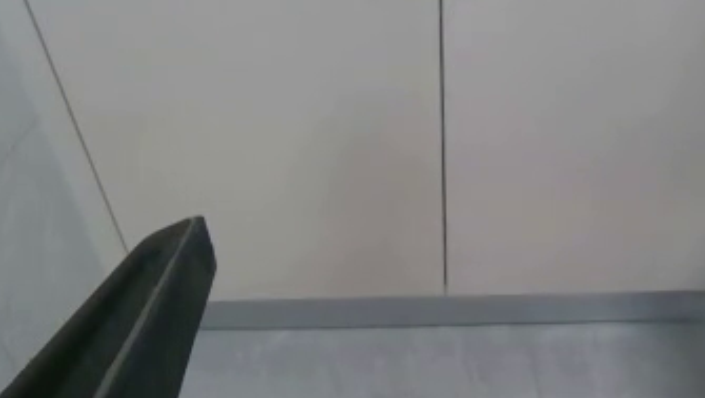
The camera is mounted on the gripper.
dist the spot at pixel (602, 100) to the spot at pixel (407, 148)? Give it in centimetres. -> Approximately 22 cm.
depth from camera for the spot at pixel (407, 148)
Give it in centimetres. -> Approximately 79 cm.
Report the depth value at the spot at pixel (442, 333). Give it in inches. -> Approximately 40 in.
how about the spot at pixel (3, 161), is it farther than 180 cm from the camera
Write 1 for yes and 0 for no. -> 0
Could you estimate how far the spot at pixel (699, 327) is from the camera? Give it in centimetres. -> Approximately 97 cm.
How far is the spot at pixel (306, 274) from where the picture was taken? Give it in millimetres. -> Approximately 910 mm.
